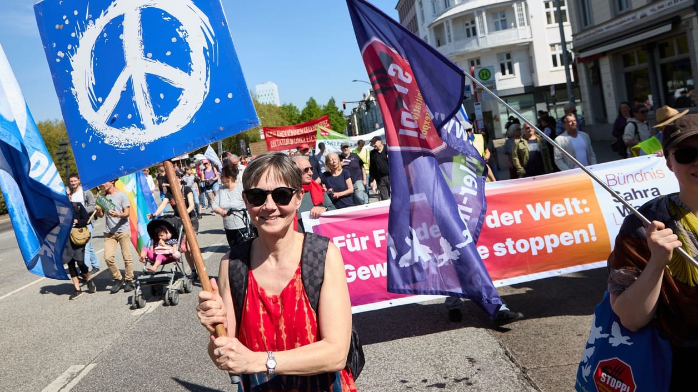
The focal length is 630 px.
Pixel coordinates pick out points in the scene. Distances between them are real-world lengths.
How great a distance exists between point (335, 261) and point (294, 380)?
451 millimetres

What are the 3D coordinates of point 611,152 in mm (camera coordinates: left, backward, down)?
(-9002, -21730, -1499)

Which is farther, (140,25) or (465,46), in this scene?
(465,46)

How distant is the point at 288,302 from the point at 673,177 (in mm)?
5527

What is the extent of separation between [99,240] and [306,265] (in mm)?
17477

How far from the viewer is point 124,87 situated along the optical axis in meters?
2.74

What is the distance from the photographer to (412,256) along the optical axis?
4.84 meters

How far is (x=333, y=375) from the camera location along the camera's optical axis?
2.33 meters

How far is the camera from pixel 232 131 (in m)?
2.75

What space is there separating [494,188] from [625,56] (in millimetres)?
22488

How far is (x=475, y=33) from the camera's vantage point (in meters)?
56.3

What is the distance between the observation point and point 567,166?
357 inches

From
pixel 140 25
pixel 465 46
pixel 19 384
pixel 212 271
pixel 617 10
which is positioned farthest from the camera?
pixel 465 46

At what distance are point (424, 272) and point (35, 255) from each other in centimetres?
274

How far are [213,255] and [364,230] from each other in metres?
6.59

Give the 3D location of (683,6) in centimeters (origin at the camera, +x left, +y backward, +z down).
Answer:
(-1050, -1983, -596)

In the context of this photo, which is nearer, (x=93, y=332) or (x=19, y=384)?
(x=19, y=384)

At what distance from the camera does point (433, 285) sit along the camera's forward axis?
196 inches

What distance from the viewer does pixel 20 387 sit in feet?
19.4

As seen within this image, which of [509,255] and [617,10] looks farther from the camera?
[617,10]

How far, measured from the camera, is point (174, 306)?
8469 millimetres

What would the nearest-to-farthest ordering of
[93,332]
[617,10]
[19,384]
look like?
1. [19,384]
2. [93,332]
3. [617,10]

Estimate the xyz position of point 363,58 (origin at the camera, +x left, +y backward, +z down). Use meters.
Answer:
(-0.10, -4.36, -0.95)
